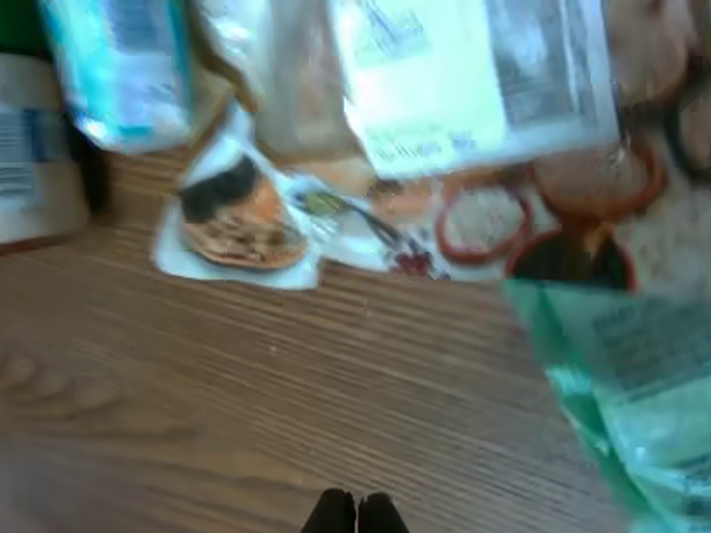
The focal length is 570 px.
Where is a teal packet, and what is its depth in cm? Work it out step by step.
Pixel: (119, 37)
Opposite edges: (62, 76), (193, 76)
Size in the image = 193 − 62 = 131 px
Real size ≈ 3.3 cm
Depth = focal length × real size / size in the image = 570 × 3.3 / 131 = 14.4 cm
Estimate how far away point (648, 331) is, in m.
0.098
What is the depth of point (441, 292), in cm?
15.6
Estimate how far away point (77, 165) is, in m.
0.201
